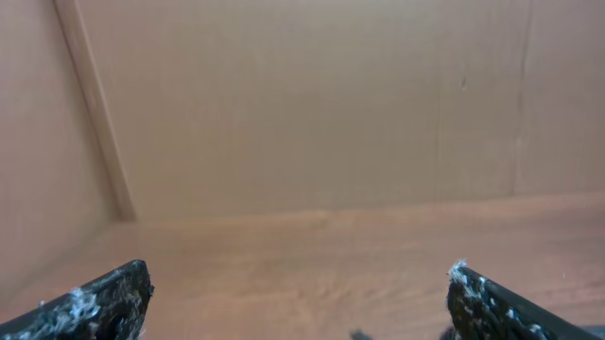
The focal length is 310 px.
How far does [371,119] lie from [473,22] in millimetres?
236

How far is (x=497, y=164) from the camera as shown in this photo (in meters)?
0.590

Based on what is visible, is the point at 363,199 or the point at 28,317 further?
the point at 363,199

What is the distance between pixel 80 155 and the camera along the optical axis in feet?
2.182

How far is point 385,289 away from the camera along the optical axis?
1.316 feet

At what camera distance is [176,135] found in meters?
0.640

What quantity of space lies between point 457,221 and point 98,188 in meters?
0.765

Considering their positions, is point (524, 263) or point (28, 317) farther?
point (524, 263)

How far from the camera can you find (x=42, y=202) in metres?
0.571

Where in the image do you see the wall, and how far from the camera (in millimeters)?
[302,104], 594 millimeters

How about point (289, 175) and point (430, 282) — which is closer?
point (430, 282)

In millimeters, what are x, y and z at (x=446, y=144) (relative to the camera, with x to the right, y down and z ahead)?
(276, -52, 589)

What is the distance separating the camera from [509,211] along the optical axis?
55.0 cm

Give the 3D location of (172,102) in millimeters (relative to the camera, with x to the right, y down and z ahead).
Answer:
(-265, -139, 620)

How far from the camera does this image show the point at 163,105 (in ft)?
2.048

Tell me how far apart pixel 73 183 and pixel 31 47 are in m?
0.270

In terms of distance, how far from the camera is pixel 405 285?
40.2 centimetres

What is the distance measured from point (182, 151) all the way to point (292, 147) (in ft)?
0.772
